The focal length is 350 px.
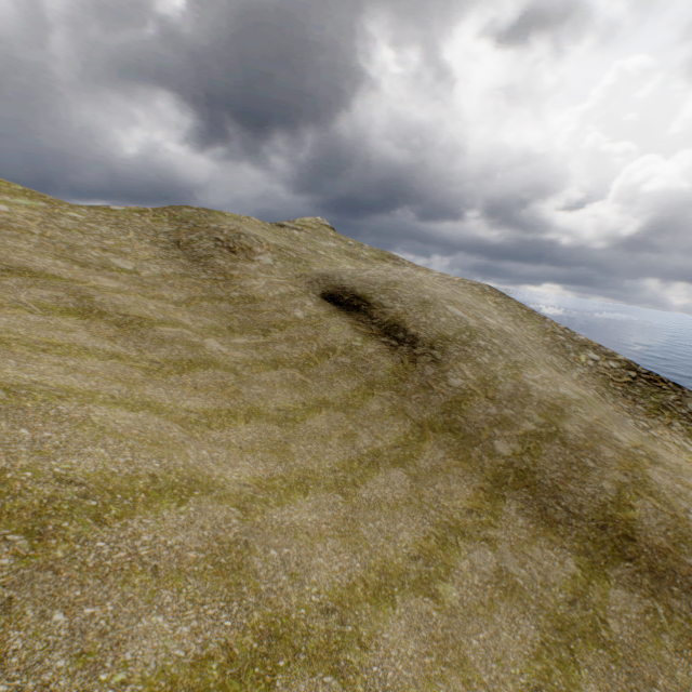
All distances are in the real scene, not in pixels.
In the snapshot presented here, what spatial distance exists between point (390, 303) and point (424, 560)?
15394 millimetres

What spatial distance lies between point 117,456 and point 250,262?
69.3ft

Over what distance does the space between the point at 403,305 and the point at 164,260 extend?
15.0 m

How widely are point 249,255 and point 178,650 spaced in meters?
24.8

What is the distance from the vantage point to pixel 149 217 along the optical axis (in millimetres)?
29062

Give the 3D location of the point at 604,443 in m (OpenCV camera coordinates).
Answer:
(10.75, 4.06, 14.36)

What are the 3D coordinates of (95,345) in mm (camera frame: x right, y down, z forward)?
(-7783, -17, 10758)

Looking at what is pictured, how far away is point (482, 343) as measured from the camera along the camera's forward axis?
65.7ft

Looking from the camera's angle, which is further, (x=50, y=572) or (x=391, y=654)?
(x=391, y=654)

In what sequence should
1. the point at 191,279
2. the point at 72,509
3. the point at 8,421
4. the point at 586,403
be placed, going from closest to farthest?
the point at 72,509, the point at 8,421, the point at 586,403, the point at 191,279

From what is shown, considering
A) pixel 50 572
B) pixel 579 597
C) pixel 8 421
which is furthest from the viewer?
pixel 579 597

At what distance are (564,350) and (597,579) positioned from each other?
25727 millimetres

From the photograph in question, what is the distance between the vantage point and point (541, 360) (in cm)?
2383

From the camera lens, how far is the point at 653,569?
9.81 m

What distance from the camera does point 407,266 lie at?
44.6 meters

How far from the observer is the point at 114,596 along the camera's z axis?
4.55 m

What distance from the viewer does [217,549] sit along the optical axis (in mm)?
5969

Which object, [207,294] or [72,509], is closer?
[72,509]

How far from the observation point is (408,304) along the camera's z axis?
21.7 meters

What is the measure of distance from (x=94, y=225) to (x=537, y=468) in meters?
28.7

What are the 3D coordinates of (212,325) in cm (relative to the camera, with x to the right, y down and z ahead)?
(-619, -93, 1603)

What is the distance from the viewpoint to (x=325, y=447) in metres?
11.2

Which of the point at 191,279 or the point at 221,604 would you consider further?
the point at 191,279
